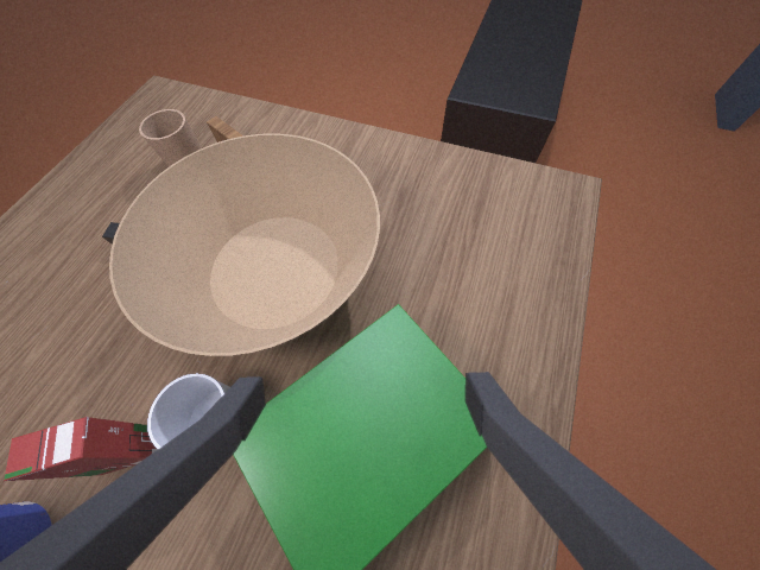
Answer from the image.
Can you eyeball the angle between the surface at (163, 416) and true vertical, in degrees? 2
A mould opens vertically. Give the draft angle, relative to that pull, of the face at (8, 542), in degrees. 0
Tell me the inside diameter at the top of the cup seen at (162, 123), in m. 0.048
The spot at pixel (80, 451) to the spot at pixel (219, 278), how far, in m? 0.187
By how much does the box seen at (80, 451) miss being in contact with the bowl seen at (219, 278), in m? 0.062
